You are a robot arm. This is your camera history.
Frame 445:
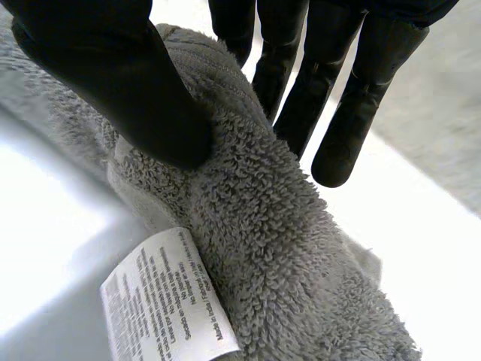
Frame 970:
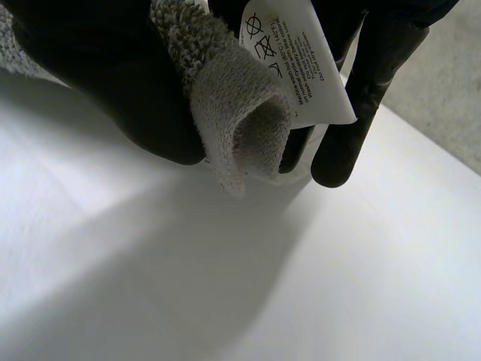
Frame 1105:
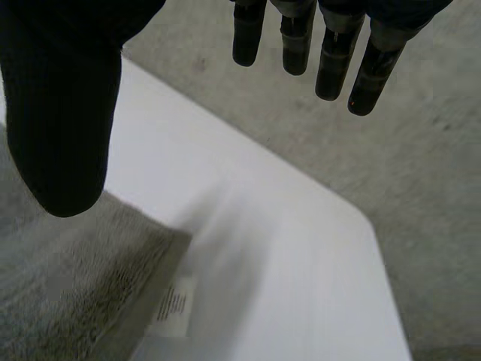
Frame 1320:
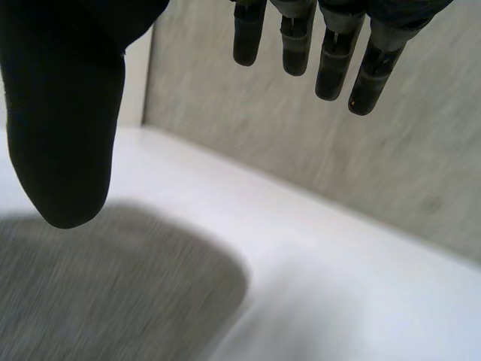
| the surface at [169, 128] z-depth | 86 cm |
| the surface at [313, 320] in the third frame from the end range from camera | 24 cm |
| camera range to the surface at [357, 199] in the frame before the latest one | 59 cm |
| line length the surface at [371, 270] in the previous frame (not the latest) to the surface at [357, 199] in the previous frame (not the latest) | 18 cm |
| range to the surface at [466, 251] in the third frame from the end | 35 cm |
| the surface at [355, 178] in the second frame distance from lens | 36 cm |
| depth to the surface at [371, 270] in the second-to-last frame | 45 cm |
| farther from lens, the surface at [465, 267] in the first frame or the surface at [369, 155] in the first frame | The surface at [369, 155] in the first frame |
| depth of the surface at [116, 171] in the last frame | 54 cm |
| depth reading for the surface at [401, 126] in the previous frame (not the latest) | 52 cm |
